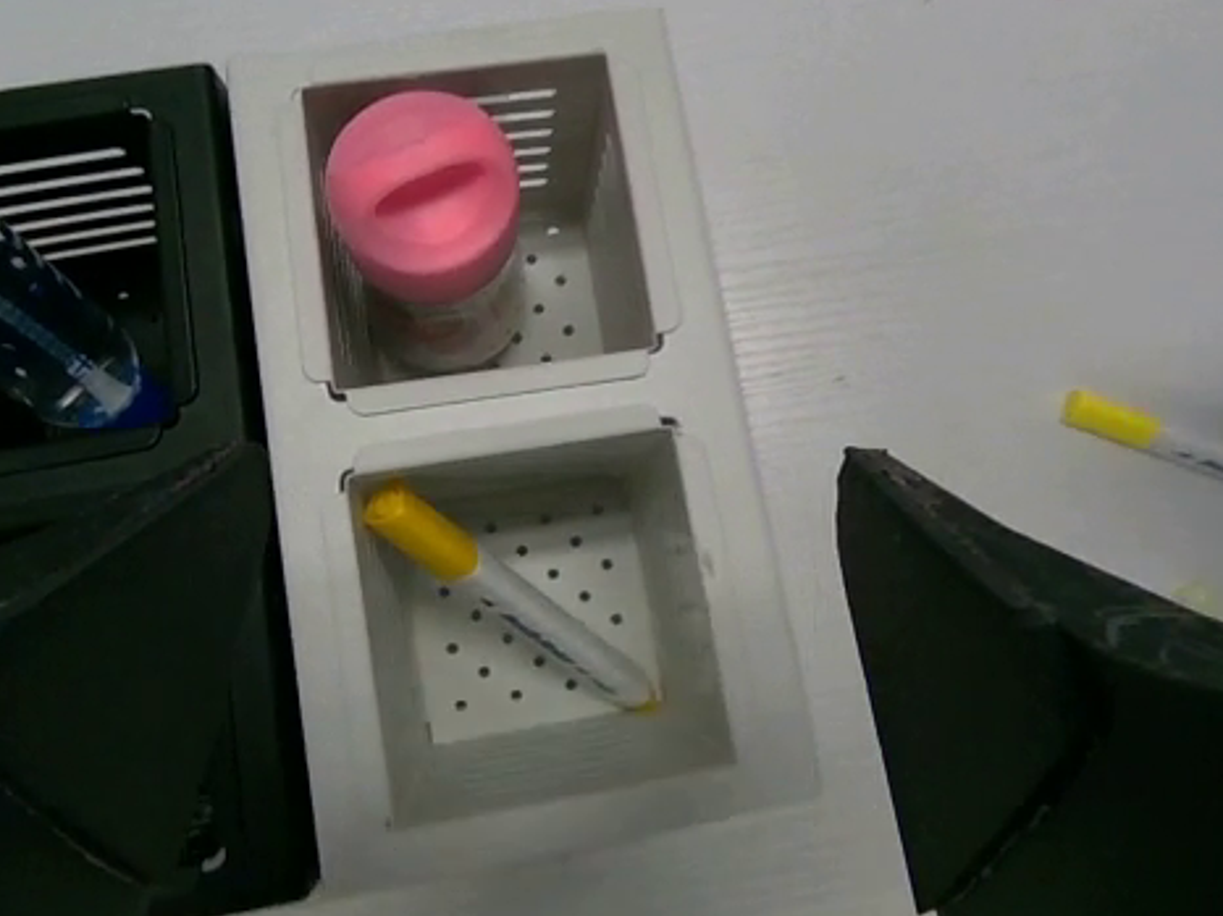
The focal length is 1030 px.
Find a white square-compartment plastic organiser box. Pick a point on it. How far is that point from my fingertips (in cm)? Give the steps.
Where the fingertips would meet: pixel (546, 469), depth ≈ 14.9 cm
White square-compartment plastic organiser box: pixel (555, 421), depth ≈ 23.1 cm
Ahead = object depth - fingertip depth = 23.1 - 14.9 = 8.2 cm
Right of the fingertips ≈ -0.1 cm
Down from the fingertips ≈ -0.2 cm
Straight-line distance = √(ahead² + right² + down²) = √(8.2² + (-0.1)² + (-0.2)²) = 8.2 cm
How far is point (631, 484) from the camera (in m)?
0.32
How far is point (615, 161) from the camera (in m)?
0.26
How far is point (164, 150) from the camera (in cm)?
23.9
